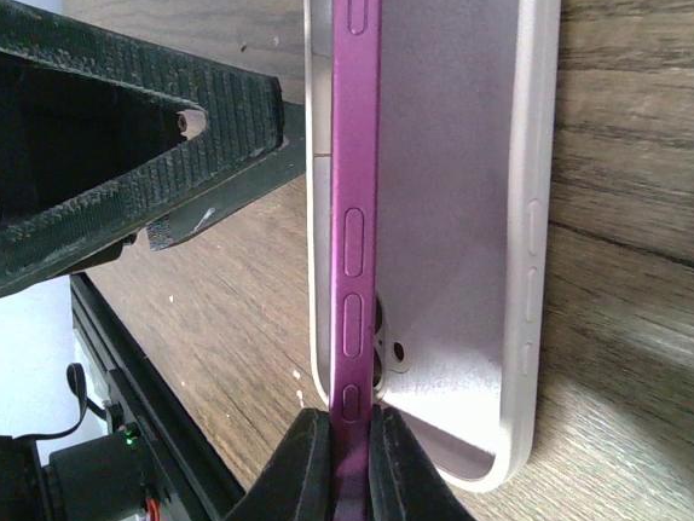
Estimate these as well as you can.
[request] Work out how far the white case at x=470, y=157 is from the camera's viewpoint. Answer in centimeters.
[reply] 11.7 cm
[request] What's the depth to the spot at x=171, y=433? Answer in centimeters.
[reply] 32.3 cm
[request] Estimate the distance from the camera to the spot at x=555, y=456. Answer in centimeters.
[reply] 10.9 cm
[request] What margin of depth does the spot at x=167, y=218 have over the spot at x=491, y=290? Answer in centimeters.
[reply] 4.9 cm
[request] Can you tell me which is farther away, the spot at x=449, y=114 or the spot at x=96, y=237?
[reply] The spot at x=449, y=114
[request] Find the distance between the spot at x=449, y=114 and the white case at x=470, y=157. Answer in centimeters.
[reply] 1.3 cm
